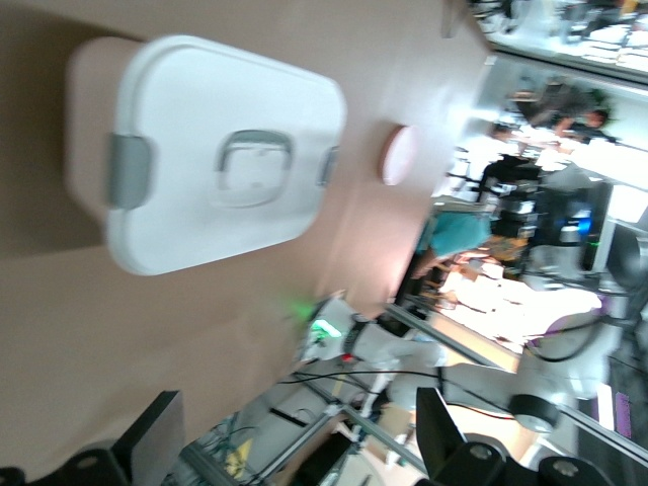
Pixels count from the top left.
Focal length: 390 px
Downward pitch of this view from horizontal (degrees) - 26°
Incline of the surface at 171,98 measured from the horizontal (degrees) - 2°
